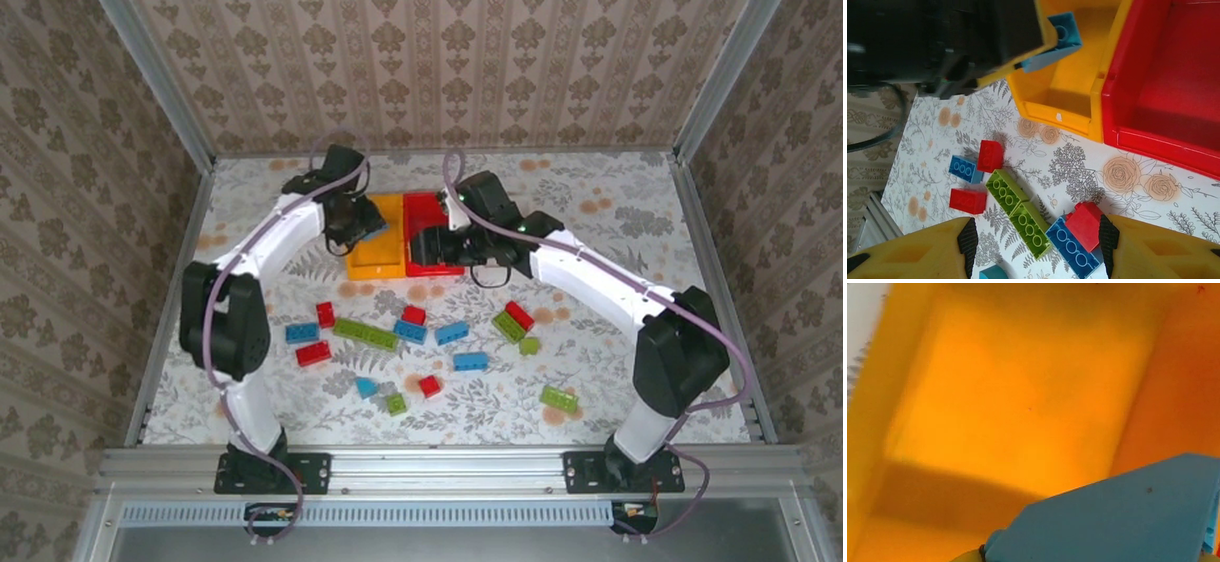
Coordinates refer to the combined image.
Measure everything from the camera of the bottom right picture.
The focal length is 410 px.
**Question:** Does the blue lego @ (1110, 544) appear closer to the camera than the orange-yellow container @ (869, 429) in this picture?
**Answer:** Yes.

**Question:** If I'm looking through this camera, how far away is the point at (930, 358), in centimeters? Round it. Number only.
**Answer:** 18

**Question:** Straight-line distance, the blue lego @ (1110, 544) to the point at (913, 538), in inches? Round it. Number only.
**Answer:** 5

